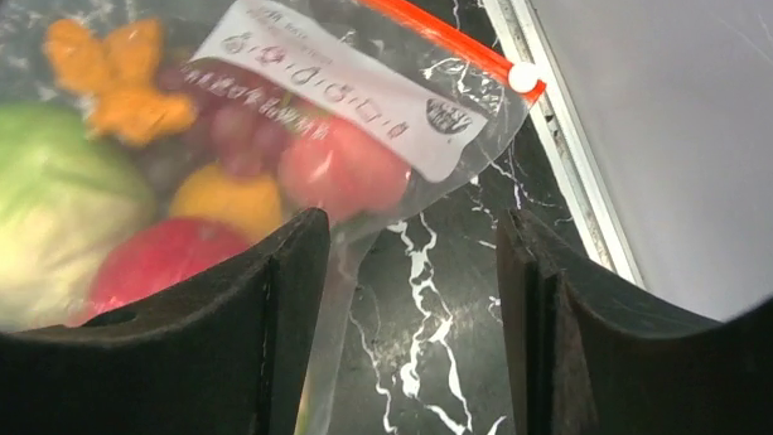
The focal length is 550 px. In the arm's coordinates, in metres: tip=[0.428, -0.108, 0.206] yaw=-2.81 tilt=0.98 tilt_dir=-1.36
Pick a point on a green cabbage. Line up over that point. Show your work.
Green cabbage: at (27, 194)
Going straight down, the gripper lands at: (365, 211)
Offset right in the picture ≈ -0.142 m
Offset up in the picture ≈ 0.008 m
Picture right, in the arm's axes = (cos(yaw), sin(yaw)) = (cos(-2.81), sin(-2.81)) = (-0.946, -0.326)
Picture up, in the arm's axes = (-sin(yaw), cos(yaw)) = (0.326, -0.946)
Move = offset right * picture right + offset up * picture up = -0.142 * (-0.946, -0.326) + 0.008 * (0.326, -0.946) = (0.137, 0.039) m
Goal = tip + move = (0.428, -0.108) + (0.137, 0.039) = (0.565, -0.069) m
Length of the move = sqrt(0.137^2 + 0.039^2) = 0.142 m
Lined up already (within 0.02 m)? 0.142 >= 0.02, so no
